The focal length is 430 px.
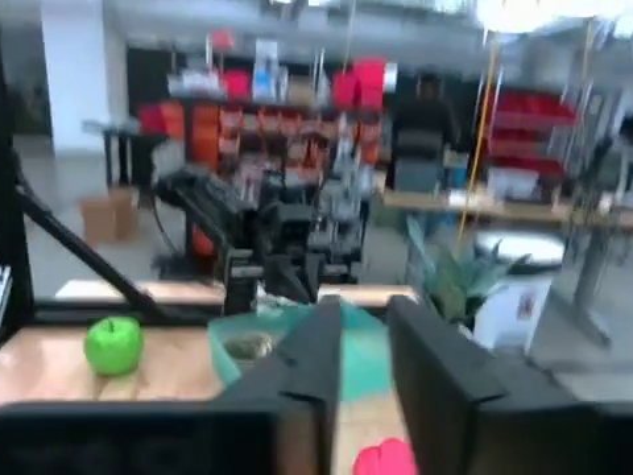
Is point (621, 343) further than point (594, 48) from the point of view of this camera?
No

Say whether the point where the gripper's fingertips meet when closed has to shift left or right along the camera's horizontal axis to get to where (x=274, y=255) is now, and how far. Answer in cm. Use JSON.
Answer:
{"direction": "left", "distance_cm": 6.9}

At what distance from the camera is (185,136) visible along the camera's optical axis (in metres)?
2.605

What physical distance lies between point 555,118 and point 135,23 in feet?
13.891

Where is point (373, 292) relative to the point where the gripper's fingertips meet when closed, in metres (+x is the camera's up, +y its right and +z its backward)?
(-0.100, 0.113, -0.818)

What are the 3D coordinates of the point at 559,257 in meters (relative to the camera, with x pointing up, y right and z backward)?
(-0.103, 1.220, -2.119)

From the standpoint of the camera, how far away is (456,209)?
7.346ft

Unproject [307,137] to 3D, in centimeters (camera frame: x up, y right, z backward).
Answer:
(53.0, -4.5, -228.8)

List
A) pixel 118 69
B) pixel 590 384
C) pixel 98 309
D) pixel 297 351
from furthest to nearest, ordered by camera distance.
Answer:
pixel 118 69 → pixel 590 384 → pixel 98 309 → pixel 297 351

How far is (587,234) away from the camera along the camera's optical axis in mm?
2839

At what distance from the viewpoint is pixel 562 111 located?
147.52 inches

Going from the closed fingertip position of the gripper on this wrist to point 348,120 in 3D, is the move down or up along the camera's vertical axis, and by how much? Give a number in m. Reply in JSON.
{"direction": "up", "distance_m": 0.630}

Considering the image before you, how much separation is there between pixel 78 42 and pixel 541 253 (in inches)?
184.42

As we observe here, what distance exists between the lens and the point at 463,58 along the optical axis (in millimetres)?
4469

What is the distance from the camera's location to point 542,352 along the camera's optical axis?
2279 millimetres

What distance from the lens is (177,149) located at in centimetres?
267.1

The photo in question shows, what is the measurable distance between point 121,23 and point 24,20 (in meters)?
0.918

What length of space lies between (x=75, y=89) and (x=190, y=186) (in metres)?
4.557

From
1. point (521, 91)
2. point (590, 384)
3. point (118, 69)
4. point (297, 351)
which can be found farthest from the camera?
point (118, 69)

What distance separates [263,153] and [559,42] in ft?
11.357

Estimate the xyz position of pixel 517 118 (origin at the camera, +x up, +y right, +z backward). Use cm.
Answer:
(104.2, 175.8, -370.9)

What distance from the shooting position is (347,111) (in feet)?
7.340

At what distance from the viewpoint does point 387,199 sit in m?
2.307

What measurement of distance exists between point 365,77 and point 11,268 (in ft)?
6.215

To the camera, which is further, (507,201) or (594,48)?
(594,48)

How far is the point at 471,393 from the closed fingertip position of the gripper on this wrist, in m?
0.051
